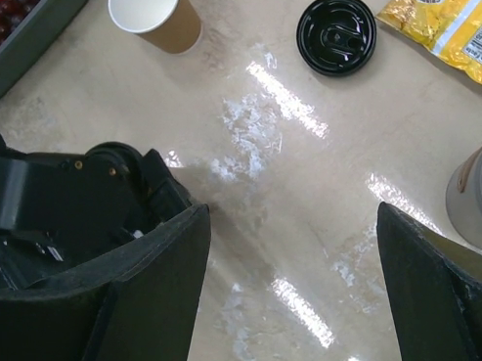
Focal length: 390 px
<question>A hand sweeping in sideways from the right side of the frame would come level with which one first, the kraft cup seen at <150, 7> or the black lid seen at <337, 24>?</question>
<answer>the black lid</answer>
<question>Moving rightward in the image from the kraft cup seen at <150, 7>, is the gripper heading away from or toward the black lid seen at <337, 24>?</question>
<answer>toward</answer>
